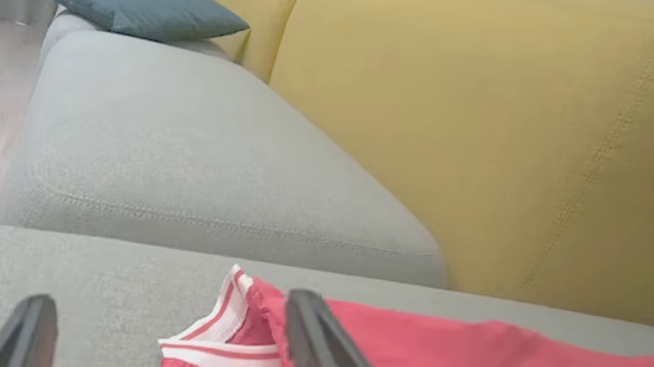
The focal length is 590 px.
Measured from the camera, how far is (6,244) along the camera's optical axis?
1.231 ft

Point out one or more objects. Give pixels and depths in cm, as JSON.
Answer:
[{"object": "yellow backrest", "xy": [537, 114], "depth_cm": 79.5}, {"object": "blue pillow", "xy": [143, 7], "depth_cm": 160.3}]

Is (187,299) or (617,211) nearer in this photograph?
(187,299)

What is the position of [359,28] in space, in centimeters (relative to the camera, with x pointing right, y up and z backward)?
(5.7, 30.9, -127.5)

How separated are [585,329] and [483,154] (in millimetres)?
311

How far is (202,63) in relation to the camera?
4.701 feet

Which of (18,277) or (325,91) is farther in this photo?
(325,91)

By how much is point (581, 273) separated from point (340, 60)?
0.710 meters

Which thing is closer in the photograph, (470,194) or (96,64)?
(470,194)

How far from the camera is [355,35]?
128.6cm

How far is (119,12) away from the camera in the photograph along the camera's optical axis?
1.545 meters

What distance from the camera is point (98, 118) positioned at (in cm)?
76.1

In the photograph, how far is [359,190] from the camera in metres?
0.850

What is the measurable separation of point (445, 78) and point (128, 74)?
53.3 cm

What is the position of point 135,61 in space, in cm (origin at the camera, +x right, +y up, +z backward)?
(-38.8, 25.6, -118.2)

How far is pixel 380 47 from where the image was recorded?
1.184 meters

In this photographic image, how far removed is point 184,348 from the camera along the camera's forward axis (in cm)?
29.8

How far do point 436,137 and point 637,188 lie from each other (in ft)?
0.934
